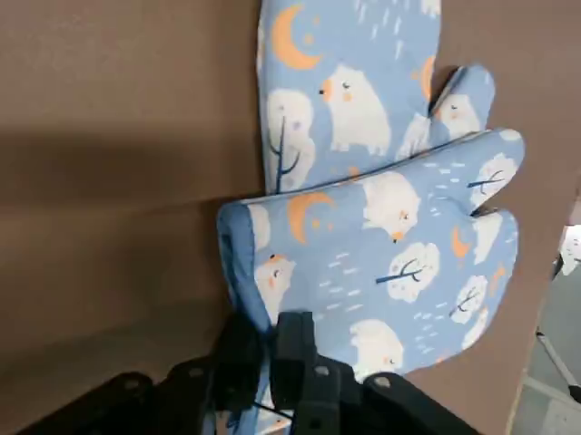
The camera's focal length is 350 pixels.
<question>For the spot at (310, 82) and the top oven mitt at (381, 264), which is farther from the camera?</question>
<answer>The top oven mitt at (381, 264).</answer>
<question>Verify: the spot at (526, 199) has smaller depth from the camera than the spot at (301, 333).</question>
<answer>No.</answer>
<question>how far away is the spot at (365, 156) from the camera in this shot</question>
<answer>Approx. 186 mm.</answer>
<question>How far does the camera sit from the spot at (184, 236)?</question>
<answer>Approx. 168 mm.</answer>
<question>Tell me the distance from the viewpoint to the spot at (353, 145).</question>
<answer>Approx. 179 mm.</answer>
